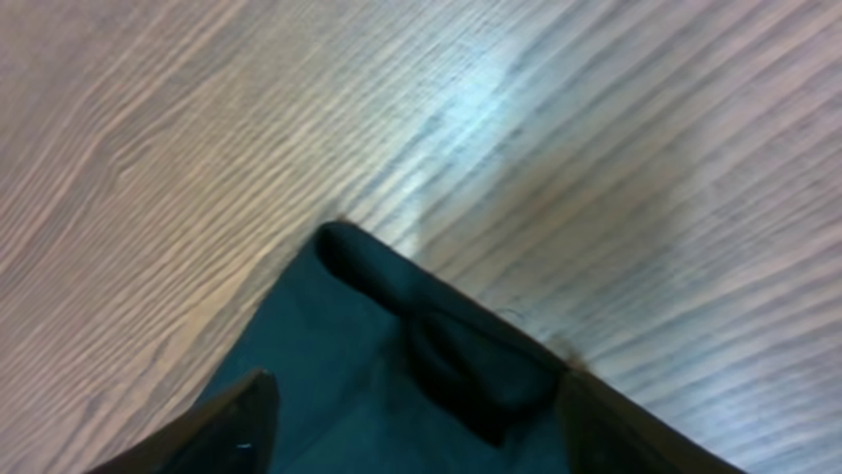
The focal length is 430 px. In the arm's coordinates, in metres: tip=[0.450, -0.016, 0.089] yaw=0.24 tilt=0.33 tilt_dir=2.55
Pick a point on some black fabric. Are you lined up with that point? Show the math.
Black fabric: at (416, 383)
Spot straight below the gripper: (466, 275)
Gap right in the image ≈ -0.023 m
Gap up in the image ≈ -0.055 m
Image right, in the arm's axes = (cos(yaw), sin(yaw)) = (cos(0.24), sin(0.24)) = (0.971, 0.238)
Image up, in the arm's axes = (-sin(yaw), cos(yaw)) = (-0.238, 0.971)
Move = gap right × image right + gap up × image up = -0.023 × (0.971, 0.238) + (-0.055) × (-0.238, 0.971) = (-0.009, -0.059) m
Target = tip + move = (0.450, -0.016) + (-0.009, -0.059) = (0.441, -0.075) m
Length of the move = √((-0.009)² + (-0.059)²) = 0.060 m
Lined up (within 0.02 m)? 0.060 ≥ 0.02, so no
